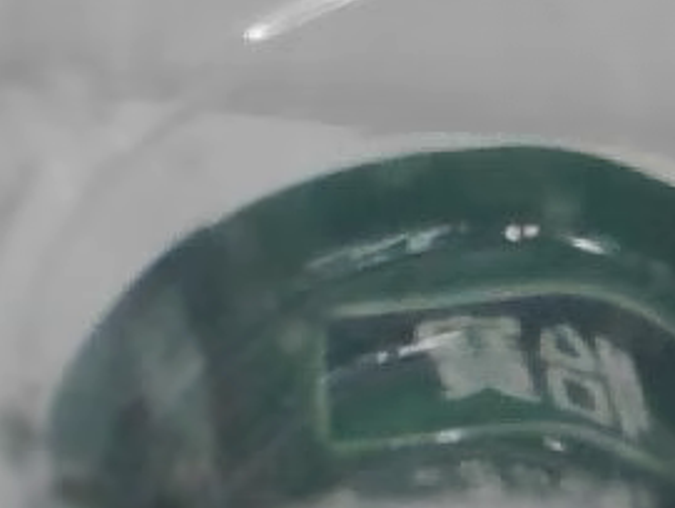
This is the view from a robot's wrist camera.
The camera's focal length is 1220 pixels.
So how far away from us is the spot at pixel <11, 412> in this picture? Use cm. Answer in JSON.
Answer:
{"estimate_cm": 31.0}
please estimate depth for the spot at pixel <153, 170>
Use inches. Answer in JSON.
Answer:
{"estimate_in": 15.0}
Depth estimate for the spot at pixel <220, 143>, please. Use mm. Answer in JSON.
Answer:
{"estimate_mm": 392}
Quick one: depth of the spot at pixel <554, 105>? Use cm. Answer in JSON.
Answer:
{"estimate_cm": 40.9}
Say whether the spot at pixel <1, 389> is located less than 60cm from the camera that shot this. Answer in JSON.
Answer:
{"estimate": true}
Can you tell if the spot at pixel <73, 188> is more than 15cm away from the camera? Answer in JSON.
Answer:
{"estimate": true}
